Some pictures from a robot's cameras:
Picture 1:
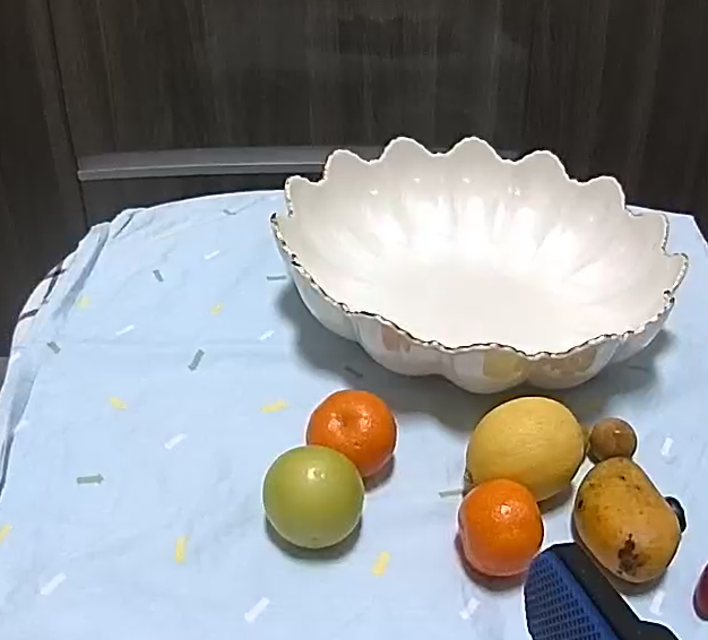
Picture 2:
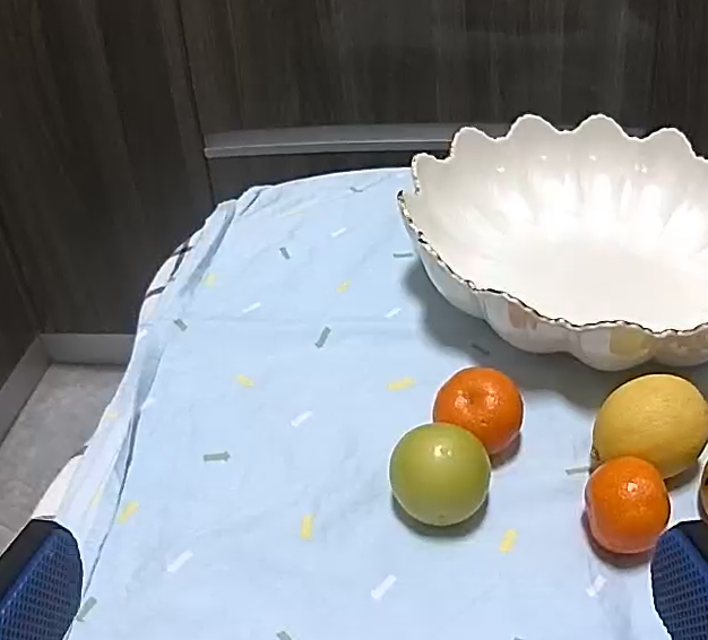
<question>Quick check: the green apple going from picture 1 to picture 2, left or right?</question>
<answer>right</answer>
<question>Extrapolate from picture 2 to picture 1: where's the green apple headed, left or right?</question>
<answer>left</answer>
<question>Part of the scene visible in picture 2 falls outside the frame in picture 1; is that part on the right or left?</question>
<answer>left</answer>
